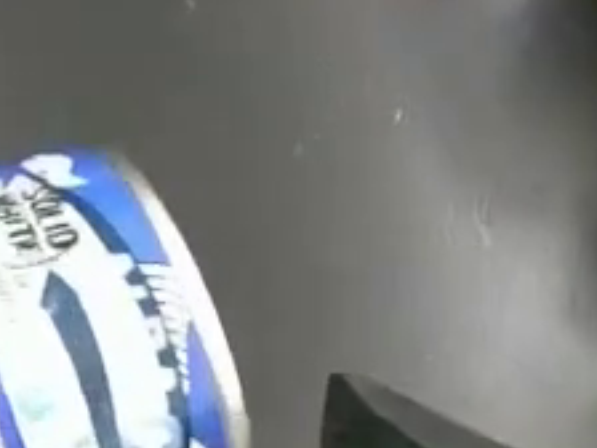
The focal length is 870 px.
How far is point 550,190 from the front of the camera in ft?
0.83

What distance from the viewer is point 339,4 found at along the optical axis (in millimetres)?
247

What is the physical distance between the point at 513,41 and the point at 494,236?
6.1 centimetres

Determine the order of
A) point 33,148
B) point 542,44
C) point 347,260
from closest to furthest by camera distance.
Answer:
point 33,148 → point 347,260 → point 542,44

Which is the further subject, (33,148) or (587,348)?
(587,348)

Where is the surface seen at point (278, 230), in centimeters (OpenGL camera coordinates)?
(-0.6, -0.2, -21.5)

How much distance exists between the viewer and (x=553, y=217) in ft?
0.82

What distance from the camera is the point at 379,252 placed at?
0.22 meters

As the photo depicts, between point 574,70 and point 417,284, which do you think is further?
point 574,70

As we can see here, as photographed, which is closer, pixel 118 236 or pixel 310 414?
pixel 118 236

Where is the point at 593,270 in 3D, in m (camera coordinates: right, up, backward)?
(0.073, -0.013, -0.249)

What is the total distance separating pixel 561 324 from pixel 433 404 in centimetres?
4.4

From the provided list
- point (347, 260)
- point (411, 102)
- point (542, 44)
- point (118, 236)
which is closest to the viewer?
point (118, 236)

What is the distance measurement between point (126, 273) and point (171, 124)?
0.348 feet

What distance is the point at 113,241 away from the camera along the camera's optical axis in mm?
114

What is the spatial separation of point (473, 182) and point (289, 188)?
5.2cm

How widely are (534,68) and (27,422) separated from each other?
204mm

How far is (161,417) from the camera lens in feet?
0.35

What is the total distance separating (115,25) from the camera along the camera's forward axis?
216mm

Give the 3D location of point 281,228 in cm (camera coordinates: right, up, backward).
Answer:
(-0.5, -0.1, -21.5)

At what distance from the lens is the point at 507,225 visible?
0.24 metres

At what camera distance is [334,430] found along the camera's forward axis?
10.6 centimetres

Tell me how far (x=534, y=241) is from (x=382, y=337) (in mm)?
53
